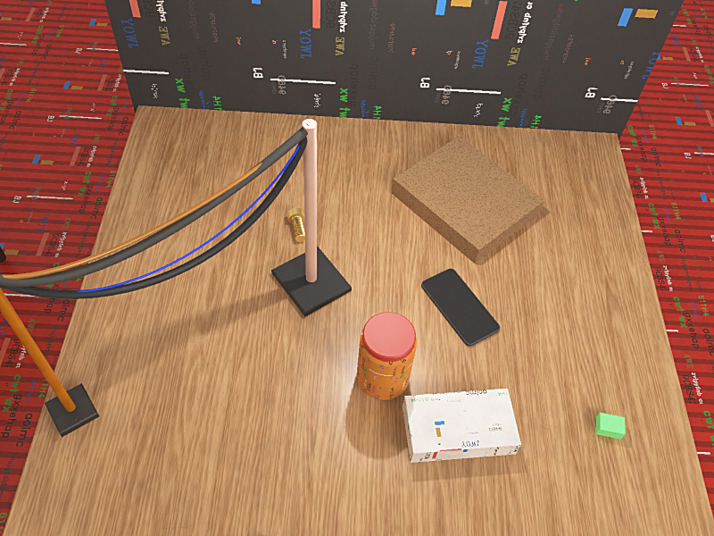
<question>How far apart, point to point, are the phone at x=460, y=307 and point x=593, y=43, in m? Answer in JSON.</question>
<answer>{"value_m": 0.57}</answer>
<question>How far apart, point to point, are point x=595, y=423 and the jar at x=386, y=355, in m? Answer in JSON.</question>
<answer>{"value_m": 0.37}</answer>
<question>How far apart, point to point, are the box at x=460, y=425 and the block at x=610, y=425, in m? Answer in JSON.</question>
<answer>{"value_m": 0.24}</answer>
<question>How far apart, point to point, are point x=511, y=352 and point x=485, y=167, in m? Answer in JSON.</question>
<answer>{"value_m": 0.39}</answer>
